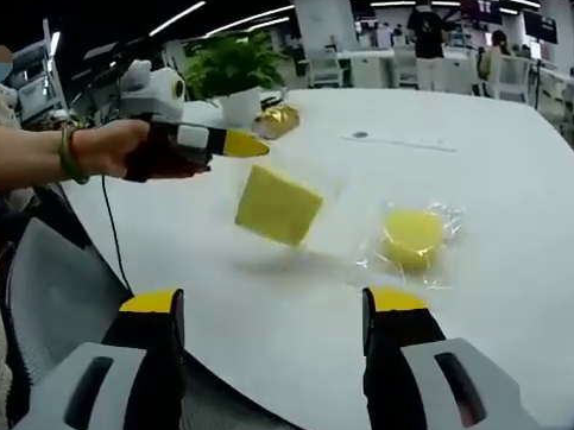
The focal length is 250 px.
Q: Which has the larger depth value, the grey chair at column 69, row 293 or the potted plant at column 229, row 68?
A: potted plant
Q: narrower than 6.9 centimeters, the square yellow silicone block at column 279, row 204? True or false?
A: False
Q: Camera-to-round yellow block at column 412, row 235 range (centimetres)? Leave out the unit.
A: 25.8
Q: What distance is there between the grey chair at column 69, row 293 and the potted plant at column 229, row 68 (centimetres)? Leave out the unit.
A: 70.8
